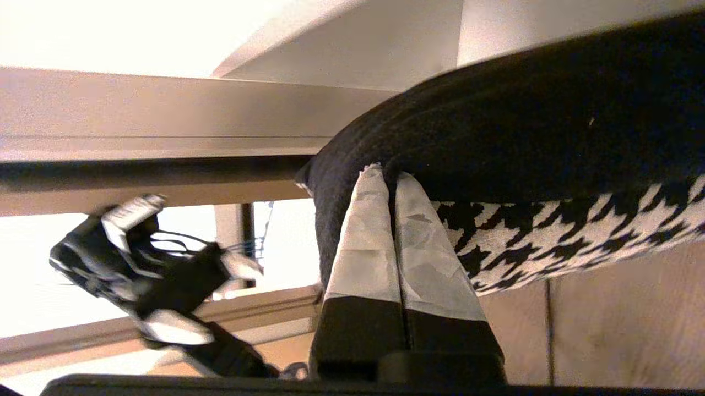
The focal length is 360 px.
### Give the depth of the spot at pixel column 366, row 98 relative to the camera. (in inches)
25.3 inches.

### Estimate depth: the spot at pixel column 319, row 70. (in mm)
589 millimetres.

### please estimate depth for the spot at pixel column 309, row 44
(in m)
0.567 metres.

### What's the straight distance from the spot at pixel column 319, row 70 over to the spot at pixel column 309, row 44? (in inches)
1.7 inches.

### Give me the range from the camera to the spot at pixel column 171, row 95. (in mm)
500 millimetres.

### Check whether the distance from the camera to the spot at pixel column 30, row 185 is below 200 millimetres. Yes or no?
No.

